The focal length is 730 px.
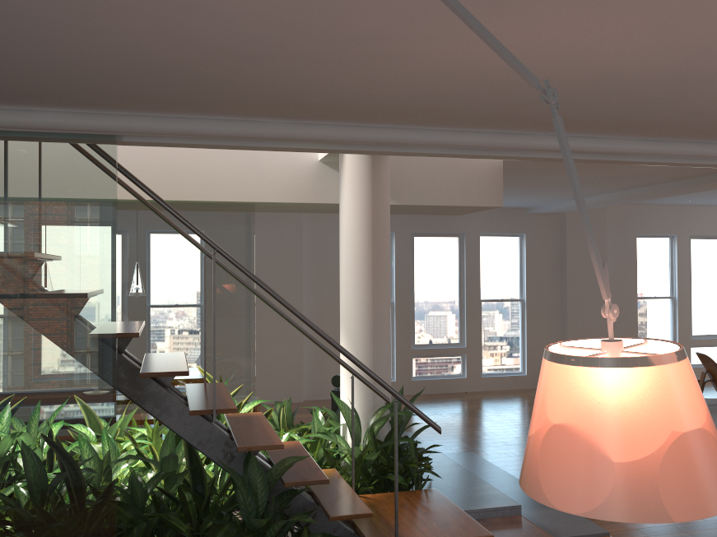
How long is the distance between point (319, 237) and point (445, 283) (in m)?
2.01

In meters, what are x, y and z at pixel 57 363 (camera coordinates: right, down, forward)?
(-1.11, 0.35, 2.70)

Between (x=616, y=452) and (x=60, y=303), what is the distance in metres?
2.19

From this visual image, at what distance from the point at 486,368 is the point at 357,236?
6.79 m

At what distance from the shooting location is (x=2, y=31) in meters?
1.77

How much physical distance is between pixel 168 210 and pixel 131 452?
1503 mm

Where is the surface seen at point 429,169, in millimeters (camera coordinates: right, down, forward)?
(538, -751, 5536)

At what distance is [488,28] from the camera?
1.76 m

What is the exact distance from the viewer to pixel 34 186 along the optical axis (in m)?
2.68

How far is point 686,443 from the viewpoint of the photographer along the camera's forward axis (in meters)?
1.11

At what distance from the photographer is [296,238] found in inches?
392

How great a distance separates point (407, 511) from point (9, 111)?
2606 mm

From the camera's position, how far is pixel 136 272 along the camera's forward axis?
5.14m

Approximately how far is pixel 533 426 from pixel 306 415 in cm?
798

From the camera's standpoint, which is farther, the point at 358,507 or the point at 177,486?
the point at 177,486

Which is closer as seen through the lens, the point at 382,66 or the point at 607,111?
the point at 382,66

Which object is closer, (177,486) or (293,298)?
(177,486)

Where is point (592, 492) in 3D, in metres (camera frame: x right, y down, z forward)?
(0.36, 0.34, 1.12)

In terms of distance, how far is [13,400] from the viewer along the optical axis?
105 inches

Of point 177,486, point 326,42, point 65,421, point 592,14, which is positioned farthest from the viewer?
point 177,486

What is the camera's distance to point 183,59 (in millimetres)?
2007

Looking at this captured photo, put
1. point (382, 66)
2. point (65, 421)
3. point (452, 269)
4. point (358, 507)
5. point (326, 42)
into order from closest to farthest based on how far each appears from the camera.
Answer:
point (326, 42) < point (382, 66) < point (65, 421) < point (358, 507) < point (452, 269)

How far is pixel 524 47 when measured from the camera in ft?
6.26
